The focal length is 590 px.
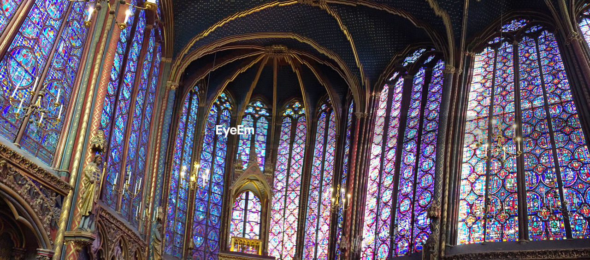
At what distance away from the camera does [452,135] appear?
16.3 meters

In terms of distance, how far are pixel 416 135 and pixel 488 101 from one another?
2.57 meters

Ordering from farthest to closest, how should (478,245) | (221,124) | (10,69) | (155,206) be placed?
1. (221,124)
2. (155,206)
3. (478,245)
4. (10,69)

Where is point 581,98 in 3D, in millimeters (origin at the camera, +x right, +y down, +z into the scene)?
(7063, -784, 14461)

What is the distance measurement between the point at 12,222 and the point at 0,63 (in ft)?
8.96

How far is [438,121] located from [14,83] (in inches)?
467

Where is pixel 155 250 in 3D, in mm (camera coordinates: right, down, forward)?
(-3965, 3410, 16625)

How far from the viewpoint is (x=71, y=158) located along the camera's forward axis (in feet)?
36.8

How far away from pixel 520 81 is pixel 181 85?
38.5 ft

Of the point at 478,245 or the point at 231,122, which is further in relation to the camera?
the point at 231,122

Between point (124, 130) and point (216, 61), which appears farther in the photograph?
point (216, 61)

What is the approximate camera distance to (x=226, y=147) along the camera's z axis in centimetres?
2398

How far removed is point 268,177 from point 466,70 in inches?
343

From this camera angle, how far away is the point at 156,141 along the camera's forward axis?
17.2m

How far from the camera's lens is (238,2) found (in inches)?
740

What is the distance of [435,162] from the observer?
54.0 feet

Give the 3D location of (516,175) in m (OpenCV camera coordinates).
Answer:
(5.54, 1.13, 14.63)

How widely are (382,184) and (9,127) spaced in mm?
11743

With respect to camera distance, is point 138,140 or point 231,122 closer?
point 138,140

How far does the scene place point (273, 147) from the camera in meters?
24.0

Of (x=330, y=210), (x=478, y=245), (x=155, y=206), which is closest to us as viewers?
(x=478, y=245)

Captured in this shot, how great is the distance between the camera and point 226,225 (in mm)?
21703

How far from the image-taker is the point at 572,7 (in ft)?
49.6
